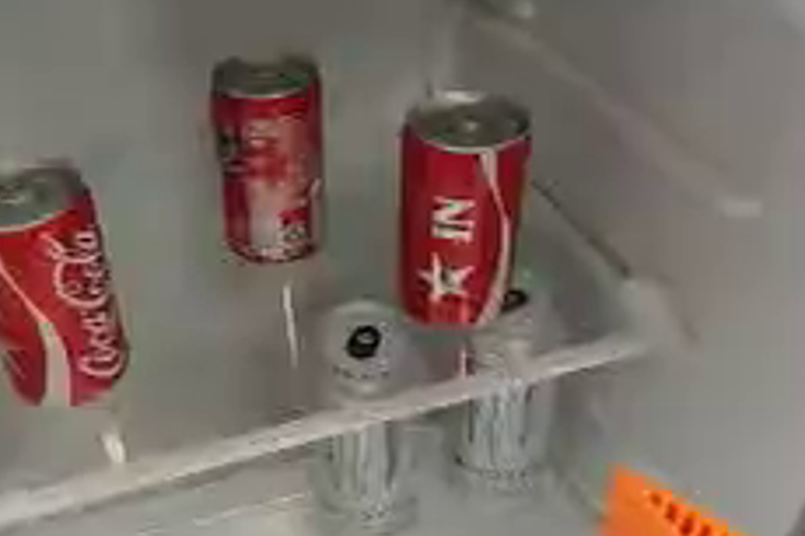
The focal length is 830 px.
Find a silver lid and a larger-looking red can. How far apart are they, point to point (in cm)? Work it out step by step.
Silver lid: pixel (467, 124), depth ~ 36.9 cm
Larger-looking red can: pixel (264, 99), depth ~ 40.5 cm
Gap across the image ~ 9.3 cm
Depth gap = 40.5 - 36.9 = 3.6 cm
Total distance = sqrt(gap across the image**2 + depth gap**2) = sqrt(9.3**2 + 3.6**2) = 10.0 cm
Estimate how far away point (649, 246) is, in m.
0.416
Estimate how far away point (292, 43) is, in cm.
54.1
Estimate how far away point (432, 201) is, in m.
0.375
